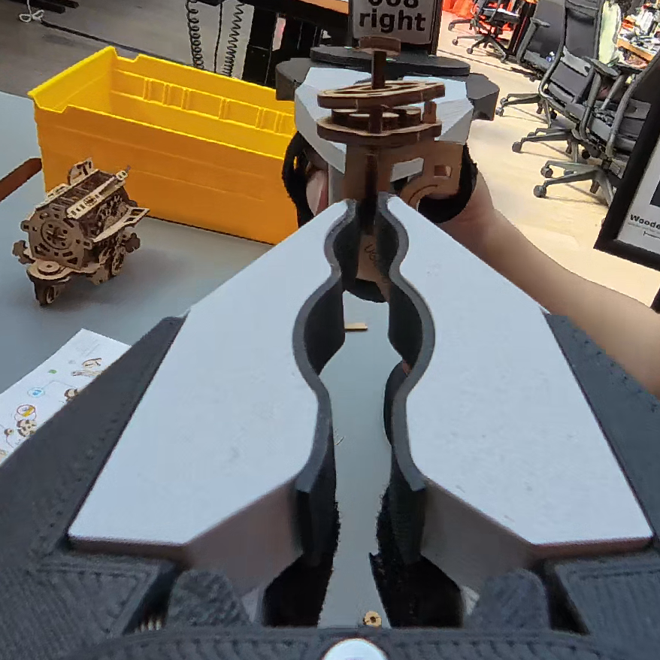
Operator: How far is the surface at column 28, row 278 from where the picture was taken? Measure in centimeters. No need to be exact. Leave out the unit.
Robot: 51
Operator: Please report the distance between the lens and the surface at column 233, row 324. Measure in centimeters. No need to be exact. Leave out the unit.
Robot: 10
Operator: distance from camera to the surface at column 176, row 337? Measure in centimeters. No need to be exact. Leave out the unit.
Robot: 9
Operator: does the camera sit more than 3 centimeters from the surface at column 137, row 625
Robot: yes
